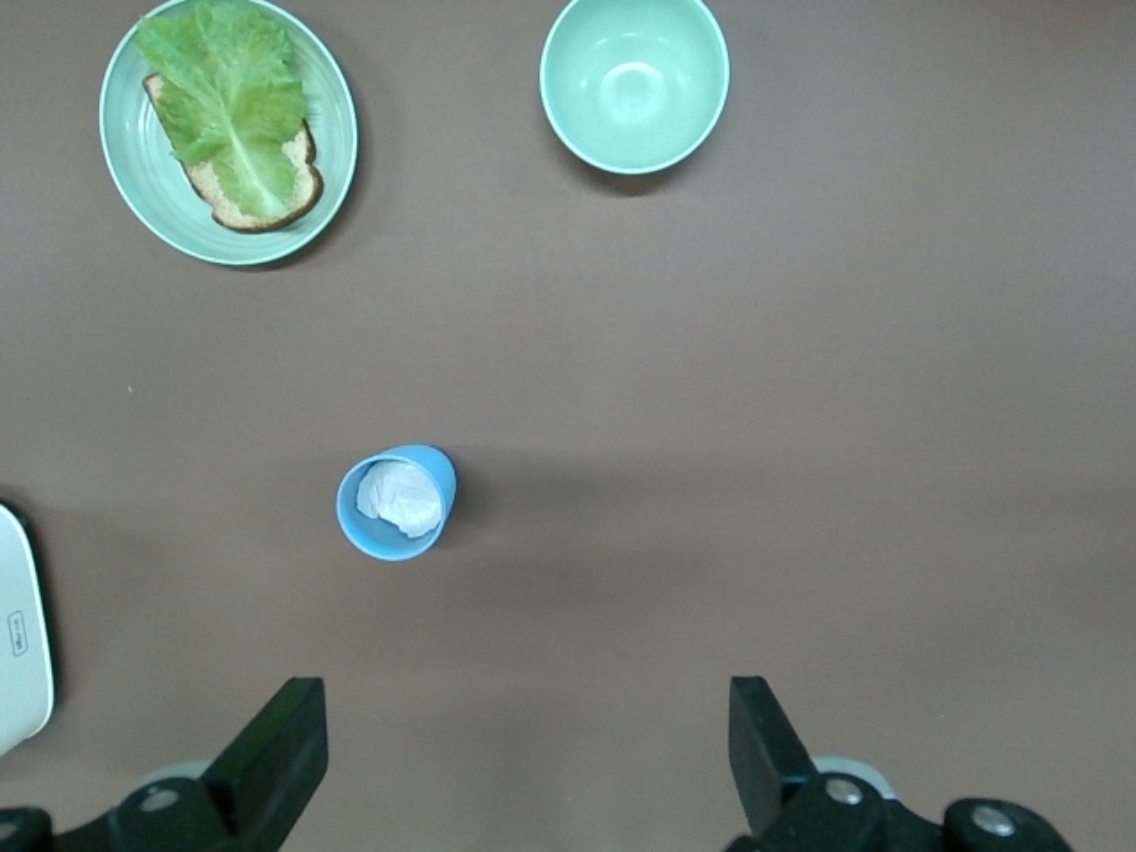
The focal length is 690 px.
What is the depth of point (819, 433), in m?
0.586
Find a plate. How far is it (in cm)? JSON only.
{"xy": [151, 181], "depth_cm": 54.5}
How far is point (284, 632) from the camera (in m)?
0.626
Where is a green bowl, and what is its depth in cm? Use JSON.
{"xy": [632, 70], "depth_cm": 52.6}
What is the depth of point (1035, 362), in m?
0.573
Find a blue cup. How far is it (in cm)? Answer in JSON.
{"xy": [377, 536], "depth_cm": 52.4}
